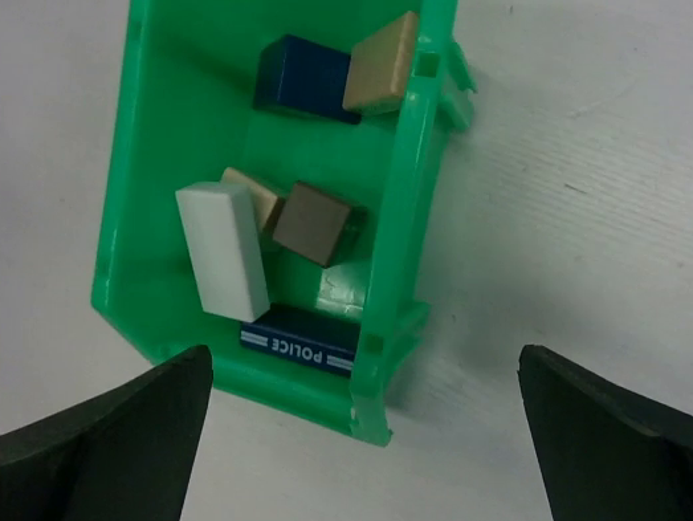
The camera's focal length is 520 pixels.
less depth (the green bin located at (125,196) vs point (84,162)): the green bin located at (125,196)
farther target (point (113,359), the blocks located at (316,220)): point (113,359)
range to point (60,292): 30.1 cm
